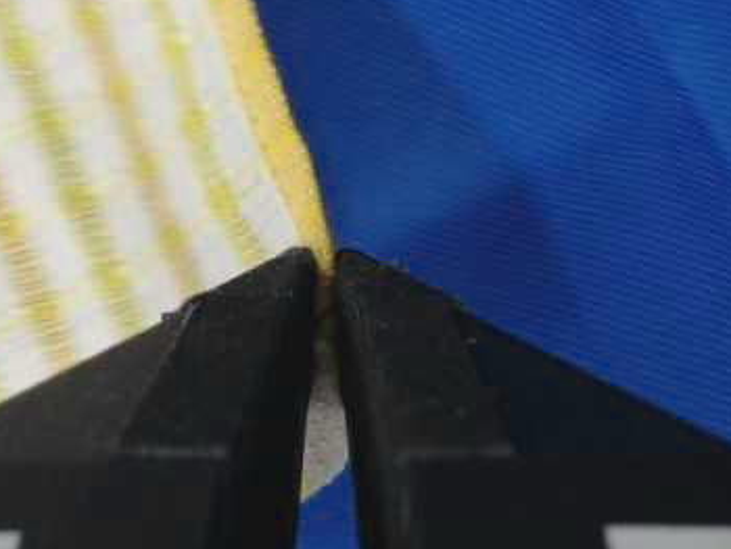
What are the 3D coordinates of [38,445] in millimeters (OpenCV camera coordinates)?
(-22, 11, 89)

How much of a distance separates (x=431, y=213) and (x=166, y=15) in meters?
0.053

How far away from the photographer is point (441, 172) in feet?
0.726

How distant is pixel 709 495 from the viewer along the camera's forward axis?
0.274 feet

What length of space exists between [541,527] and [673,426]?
1.9 cm

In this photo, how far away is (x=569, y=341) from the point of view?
215 mm

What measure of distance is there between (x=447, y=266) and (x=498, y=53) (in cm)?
3.8

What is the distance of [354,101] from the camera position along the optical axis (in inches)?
8.82

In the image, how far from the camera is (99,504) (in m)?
0.082

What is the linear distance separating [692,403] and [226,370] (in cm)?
12.4

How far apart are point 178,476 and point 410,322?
0.134ft

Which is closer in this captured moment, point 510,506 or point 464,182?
point 510,506

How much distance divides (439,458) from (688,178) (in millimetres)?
144

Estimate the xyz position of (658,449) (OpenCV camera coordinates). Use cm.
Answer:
(1.9, 1.2, 9.0)

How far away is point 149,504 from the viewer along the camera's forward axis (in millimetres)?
82

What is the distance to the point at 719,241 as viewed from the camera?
8.70 inches

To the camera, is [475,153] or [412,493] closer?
[412,493]

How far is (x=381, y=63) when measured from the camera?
8.89 inches

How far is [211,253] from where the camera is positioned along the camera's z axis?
0.198 meters

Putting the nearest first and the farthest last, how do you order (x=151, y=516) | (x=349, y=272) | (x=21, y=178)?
(x=151, y=516), (x=349, y=272), (x=21, y=178)

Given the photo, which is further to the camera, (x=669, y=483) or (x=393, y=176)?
(x=393, y=176)

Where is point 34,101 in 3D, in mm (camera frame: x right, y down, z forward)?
(-49, -26, 201)

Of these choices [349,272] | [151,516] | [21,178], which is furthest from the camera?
[21,178]
